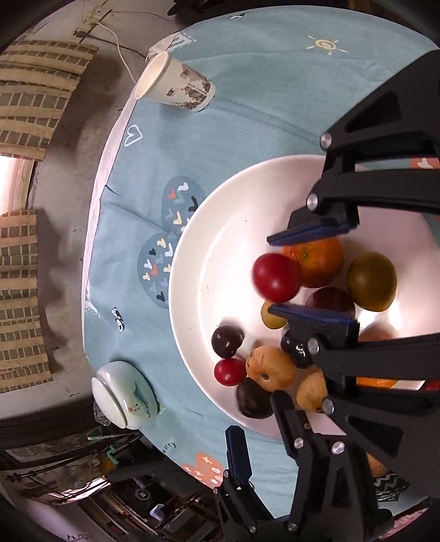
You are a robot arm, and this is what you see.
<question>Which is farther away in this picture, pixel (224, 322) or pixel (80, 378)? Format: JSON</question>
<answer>{"answer": "pixel (80, 378)"}</answer>
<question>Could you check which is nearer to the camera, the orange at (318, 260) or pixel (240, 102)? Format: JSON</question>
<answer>{"answer": "orange at (318, 260)"}</answer>
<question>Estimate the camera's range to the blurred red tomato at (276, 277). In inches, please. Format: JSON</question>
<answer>{"answer_in": 4}</answer>
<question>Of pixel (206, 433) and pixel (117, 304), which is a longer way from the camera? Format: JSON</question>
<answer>{"answer": "pixel (117, 304)"}</answer>
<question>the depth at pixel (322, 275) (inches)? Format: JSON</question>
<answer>{"answer_in": 5}</answer>
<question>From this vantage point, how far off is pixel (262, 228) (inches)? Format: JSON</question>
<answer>{"answer_in": 7}</answer>
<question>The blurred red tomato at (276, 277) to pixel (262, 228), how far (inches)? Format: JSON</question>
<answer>{"answer_in": 3}</answer>
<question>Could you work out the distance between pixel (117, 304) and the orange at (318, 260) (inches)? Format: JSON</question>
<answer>{"answer_in": 13}</answer>
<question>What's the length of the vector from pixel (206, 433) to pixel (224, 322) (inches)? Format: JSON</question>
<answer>{"answer_in": 8}</answer>
